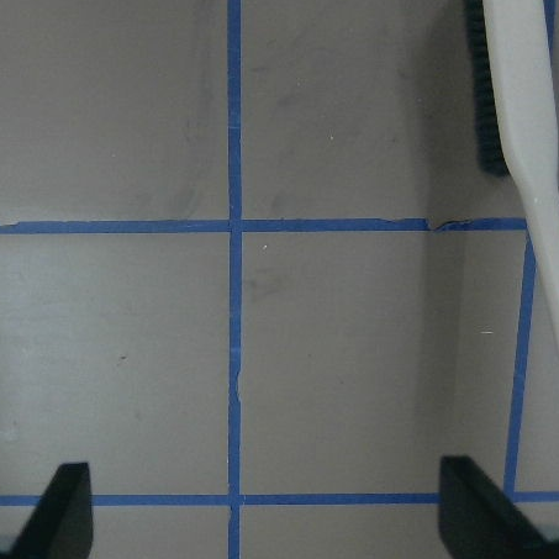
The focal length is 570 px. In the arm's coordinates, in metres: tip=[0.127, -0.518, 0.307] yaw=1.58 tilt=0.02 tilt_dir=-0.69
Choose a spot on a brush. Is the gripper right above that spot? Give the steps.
Brush: pixel (504, 5)
Spot straight below the gripper: (240, 296)
Gap right in the image ≈ 0.180 m
Gap up in the image ≈ 0.205 m
Image right, in the arm's axes = (cos(yaw), sin(yaw)) = (cos(1.58), sin(1.58)) = (-0.009, 1.000)
Image up, in the arm's axes = (-sin(yaw), cos(yaw)) = (-1.000, -0.009)
Move = gap right * image right + gap up * image up = 0.180 * (-0.009, 1.000) + 0.205 * (-1.000, -0.009) = (-0.207, 0.178) m
New position = tip + move = (0.127, -0.518) + (-0.207, 0.178) = (-0.080, -0.340) m
Length of the move = sqrt((-0.207)^2 + 0.178^2) = 0.273 m
Lined up (within 0.02 m)? 0.273 >= 0.02, so no
